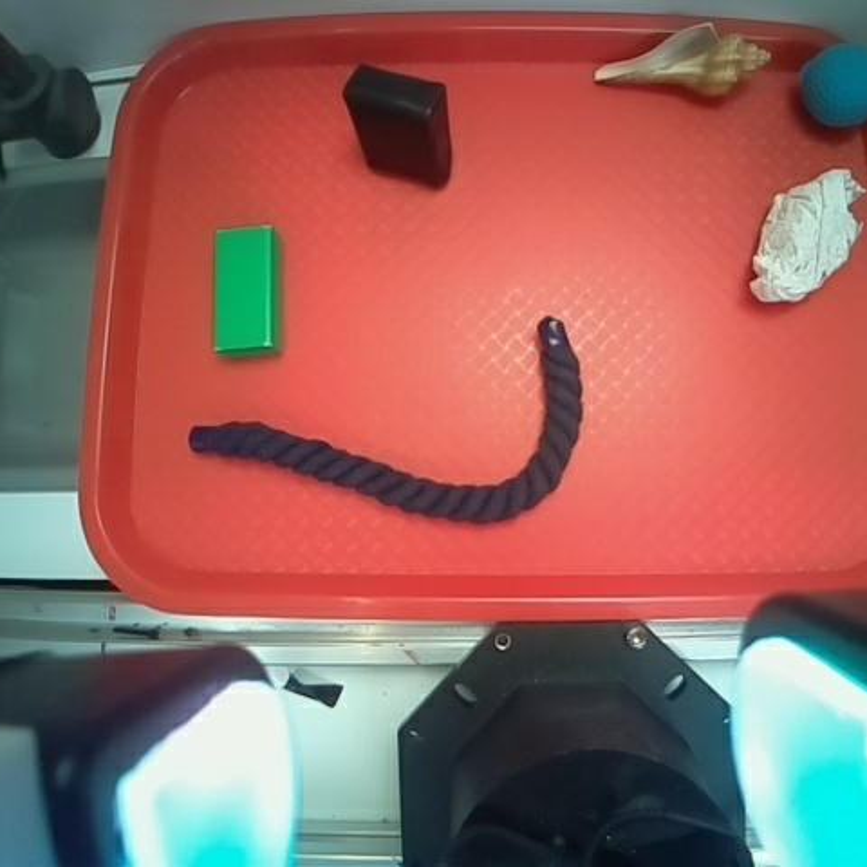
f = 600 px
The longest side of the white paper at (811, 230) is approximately 7 cm.
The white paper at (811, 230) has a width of 4 cm.
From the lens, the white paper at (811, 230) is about 27 cm away.
